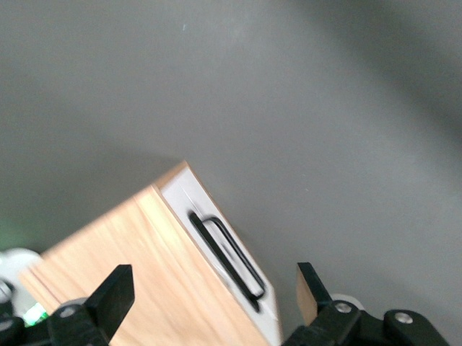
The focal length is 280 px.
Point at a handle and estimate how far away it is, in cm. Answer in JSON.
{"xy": [253, 298], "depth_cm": 45.6}
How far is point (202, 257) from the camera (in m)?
0.388
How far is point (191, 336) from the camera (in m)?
0.418
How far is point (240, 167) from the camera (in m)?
0.573
